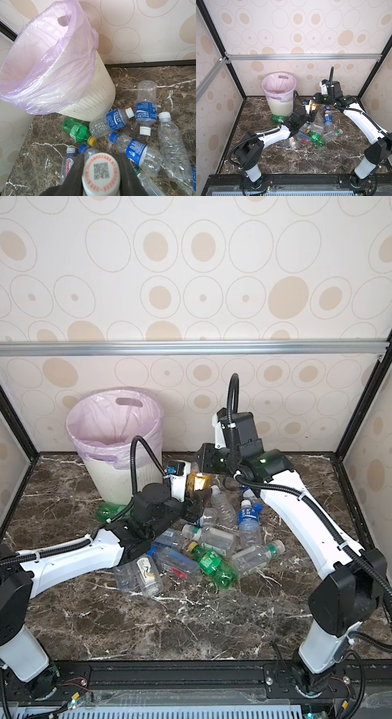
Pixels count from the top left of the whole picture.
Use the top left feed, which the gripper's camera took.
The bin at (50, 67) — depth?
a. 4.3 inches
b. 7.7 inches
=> b
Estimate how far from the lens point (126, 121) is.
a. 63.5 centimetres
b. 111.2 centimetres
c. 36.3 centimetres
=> c
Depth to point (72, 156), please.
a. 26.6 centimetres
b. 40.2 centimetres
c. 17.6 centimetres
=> b
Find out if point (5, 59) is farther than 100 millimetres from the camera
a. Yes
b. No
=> a
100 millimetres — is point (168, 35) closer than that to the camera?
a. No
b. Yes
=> a
